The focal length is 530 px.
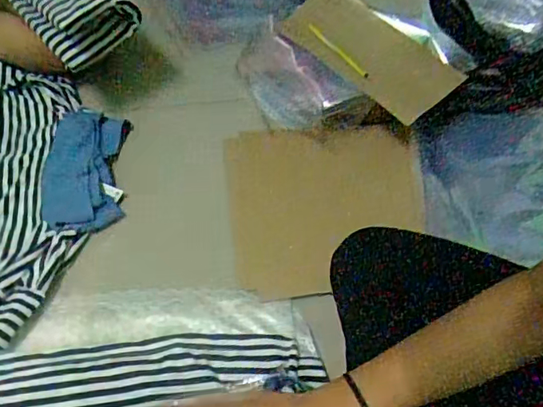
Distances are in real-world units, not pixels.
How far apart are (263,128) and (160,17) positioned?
0.317 m

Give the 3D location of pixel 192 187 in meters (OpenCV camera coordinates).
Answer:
(-0.122, -0.024, 0.819)

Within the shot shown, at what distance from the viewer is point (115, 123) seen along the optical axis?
30.04 inches

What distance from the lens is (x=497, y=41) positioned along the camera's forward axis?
28.02 inches

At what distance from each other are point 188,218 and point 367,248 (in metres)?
0.361

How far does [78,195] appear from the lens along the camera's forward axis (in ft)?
2.191

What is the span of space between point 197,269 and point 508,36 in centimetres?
57.8

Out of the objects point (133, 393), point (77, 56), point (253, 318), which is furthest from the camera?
point (77, 56)

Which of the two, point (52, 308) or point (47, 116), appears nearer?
point (52, 308)

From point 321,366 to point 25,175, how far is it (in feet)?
1.516

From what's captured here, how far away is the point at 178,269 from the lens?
86.8 cm

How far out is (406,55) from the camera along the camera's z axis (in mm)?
719

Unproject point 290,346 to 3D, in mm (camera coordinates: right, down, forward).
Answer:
(20, 155, 574)

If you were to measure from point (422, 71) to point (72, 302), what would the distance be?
53.7cm

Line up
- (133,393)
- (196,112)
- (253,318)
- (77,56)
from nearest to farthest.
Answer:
(133,393), (253,318), (77,56), (196,112)

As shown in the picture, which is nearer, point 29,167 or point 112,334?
point 112,334

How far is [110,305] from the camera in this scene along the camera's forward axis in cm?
62.2

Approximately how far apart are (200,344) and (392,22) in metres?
0.489

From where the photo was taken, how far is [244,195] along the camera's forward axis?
2.705ft

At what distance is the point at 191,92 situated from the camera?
2.592 feet

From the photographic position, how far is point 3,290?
59.9cm

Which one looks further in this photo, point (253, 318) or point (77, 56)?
point (77, 56)

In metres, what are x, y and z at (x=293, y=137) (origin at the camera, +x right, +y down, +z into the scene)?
(0.031, -0.094, 0.754)
